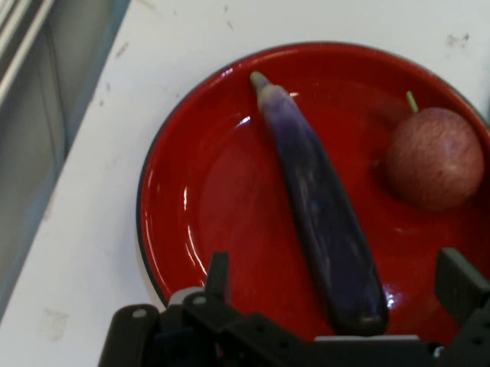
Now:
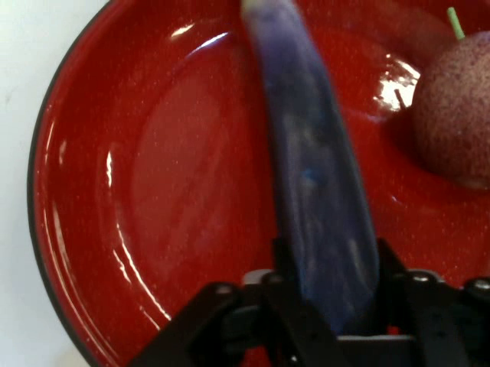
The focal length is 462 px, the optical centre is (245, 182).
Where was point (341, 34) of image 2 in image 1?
[339, 109]
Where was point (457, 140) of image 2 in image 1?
[411, 177]
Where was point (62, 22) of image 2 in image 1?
[150, 107]
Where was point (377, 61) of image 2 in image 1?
[364, 126]
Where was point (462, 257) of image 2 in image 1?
[426, 259]
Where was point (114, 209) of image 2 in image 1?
[188, 229]
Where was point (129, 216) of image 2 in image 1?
[197, 234]
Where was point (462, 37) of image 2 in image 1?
[416, 111]
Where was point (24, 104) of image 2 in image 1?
[126, 162]
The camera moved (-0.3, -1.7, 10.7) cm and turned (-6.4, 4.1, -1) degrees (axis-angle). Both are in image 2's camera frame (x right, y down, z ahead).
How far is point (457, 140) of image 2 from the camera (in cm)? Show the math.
In image 1: (411, 177)
Lens distortion: small
With the camera's turn undone = (411, 177) rotated by (6.4, -4.1, 1) degrees = (376, 128)
Disparity in x = 376 - 457 = -81 px
Pixels from centre = 376 - 245 = 131 px
Depth = (focal length * move right - pixels from centre * move ahead) / disparity = (462 * (-0.3) - 131 * 10.7) / (-81) = (-138.6 - 1401.7) / (-81) = -1540.3 / (-81) = 19.0 cm
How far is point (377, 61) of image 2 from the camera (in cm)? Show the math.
In image 1: (364, 126)
Lens distortion: small
With the camera's turn undone = (364, 126) rotated by (6.4, -4.1, 1) degrees = (333, 76)
Disparity in x = 333 - 377 = -44 px
Pixels from centre = 333 - 245 = 88 px
Depth = (focal length * move right - pixels from centre * move ahead) / disparity = (462 * (-0.3) - 88 * 10.7) / (-44) = (-138.6 - 941.6) / (-44) = -1080.2 / (-44) = 24.6 cm
